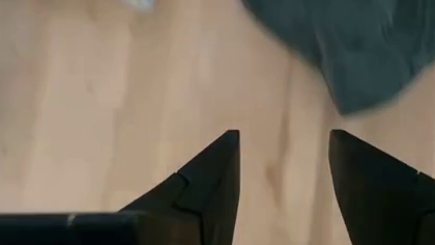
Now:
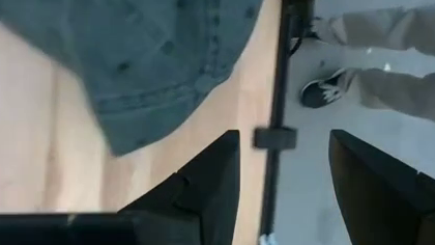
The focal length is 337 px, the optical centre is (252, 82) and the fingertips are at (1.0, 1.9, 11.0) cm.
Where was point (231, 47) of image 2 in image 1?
out of view
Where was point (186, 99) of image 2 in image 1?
[403, 69]
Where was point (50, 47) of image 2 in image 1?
[293, 38]
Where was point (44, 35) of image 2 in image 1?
[290, 29]
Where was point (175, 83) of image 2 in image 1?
[395, 56]
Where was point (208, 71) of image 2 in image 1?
[424, 47]
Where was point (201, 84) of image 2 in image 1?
[417, 58]
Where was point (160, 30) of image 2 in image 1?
[384, 12]
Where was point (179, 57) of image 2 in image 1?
[400, 34]
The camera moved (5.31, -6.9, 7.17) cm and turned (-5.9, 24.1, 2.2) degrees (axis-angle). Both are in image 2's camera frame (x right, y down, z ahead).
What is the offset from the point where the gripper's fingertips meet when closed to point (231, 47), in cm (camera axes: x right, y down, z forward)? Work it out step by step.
Match in image 1: out of view, so can't triangulate
Depth ≈ 31.8 cm
Right of the camera = (x − centre x) × depth / focal length = (231 − 252) × 31.8 / 337 = -2.0 cm
Down from the camera = (y − centre y) × depth / focal length = (47 − 82) × 31.8 / 337 = -3.3 cm
From the fingertips = (right, down, depth) − fingertips = (-2.0, -3.3, 31.8) − (1.0, 1.9, 11.0) = (-3.0, -5.2, 20.8) cm
Is that point where the fingertips would close? no
